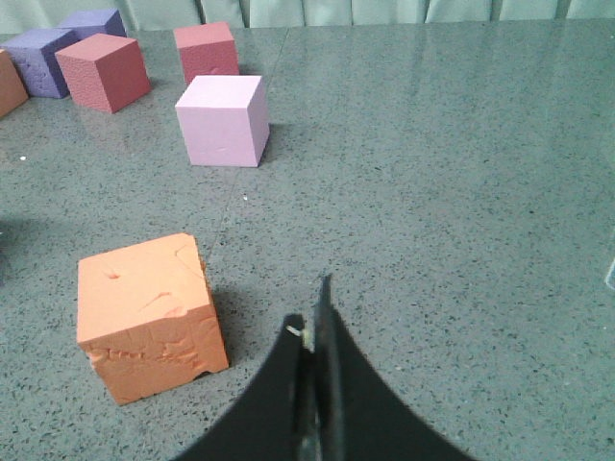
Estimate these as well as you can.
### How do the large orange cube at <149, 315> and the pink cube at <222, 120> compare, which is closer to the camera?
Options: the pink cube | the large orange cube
the large orange cube

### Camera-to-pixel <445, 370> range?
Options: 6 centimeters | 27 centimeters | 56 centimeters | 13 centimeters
27 centimeters

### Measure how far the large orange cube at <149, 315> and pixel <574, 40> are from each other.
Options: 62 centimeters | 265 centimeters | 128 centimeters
62 centimeters

